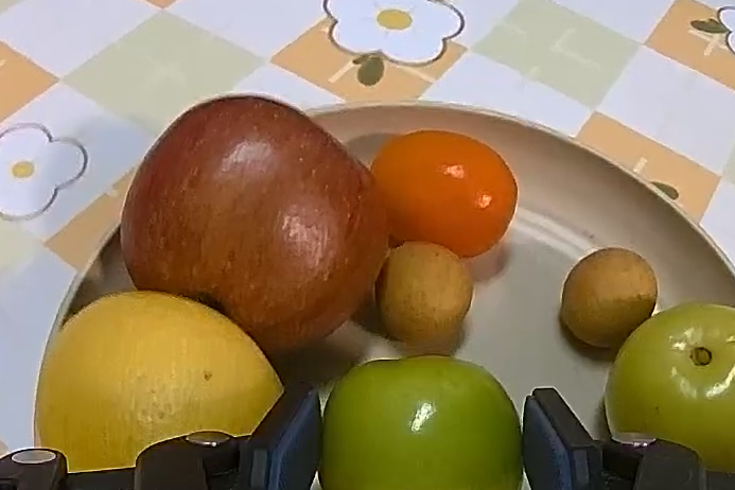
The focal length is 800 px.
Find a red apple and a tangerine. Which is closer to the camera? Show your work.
Red apple: at (247, 211), depth ≈ 17.4 cm
Tangerine: at (447, 187), depth ≈ 21.9 cm
Compare the depths: 17.4 < 21.9
Answer: red apple
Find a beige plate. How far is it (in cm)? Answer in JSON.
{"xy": [582, 202], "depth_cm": 24.7}
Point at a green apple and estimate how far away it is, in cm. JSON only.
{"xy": [418, 436], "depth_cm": 14.6}
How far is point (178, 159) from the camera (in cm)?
17.8
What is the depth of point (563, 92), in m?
0.30
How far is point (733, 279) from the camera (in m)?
0.22
